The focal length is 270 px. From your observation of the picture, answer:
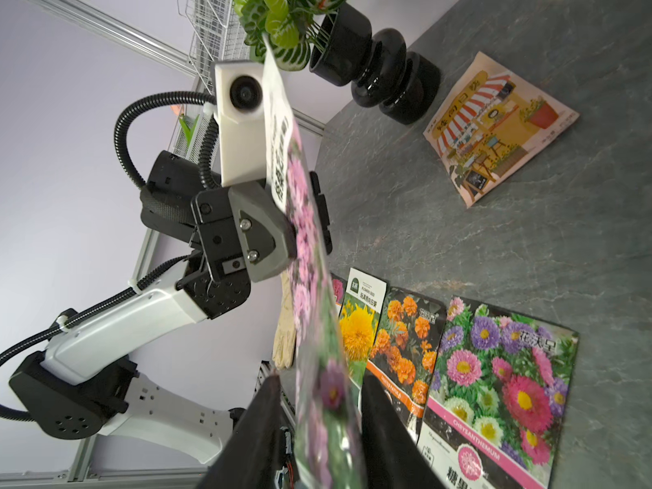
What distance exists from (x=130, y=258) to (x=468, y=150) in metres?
0.761

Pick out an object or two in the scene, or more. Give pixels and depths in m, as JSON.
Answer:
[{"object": "pot", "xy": [348, 38], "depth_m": 0.349}, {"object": "beige packet", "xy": [500, 127], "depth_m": 0.301}]

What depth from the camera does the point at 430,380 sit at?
1.009 ft

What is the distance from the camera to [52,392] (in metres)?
0.287

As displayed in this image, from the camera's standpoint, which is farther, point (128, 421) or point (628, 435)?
point (128, 421)

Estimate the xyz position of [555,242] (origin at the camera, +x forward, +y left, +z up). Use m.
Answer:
(0.234, -0.190, 0.002)

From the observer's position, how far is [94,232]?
650 mm

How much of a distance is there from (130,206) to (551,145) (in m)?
0.820

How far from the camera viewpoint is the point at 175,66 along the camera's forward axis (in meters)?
0.714

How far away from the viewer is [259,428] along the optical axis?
0.243 ft

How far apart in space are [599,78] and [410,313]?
270 millimetres

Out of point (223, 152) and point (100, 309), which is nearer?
point (223, 152)

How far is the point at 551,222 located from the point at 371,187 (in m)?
0.305

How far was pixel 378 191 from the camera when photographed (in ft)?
1.592

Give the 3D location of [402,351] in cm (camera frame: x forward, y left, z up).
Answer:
(35.0, -9.6, -12.5)

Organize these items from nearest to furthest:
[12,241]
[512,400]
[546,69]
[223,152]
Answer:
1. [223,152]
2. [512,400]
3. [546,69]
4. [12,241]

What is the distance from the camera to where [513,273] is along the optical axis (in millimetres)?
257

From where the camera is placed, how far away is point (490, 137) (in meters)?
0.309
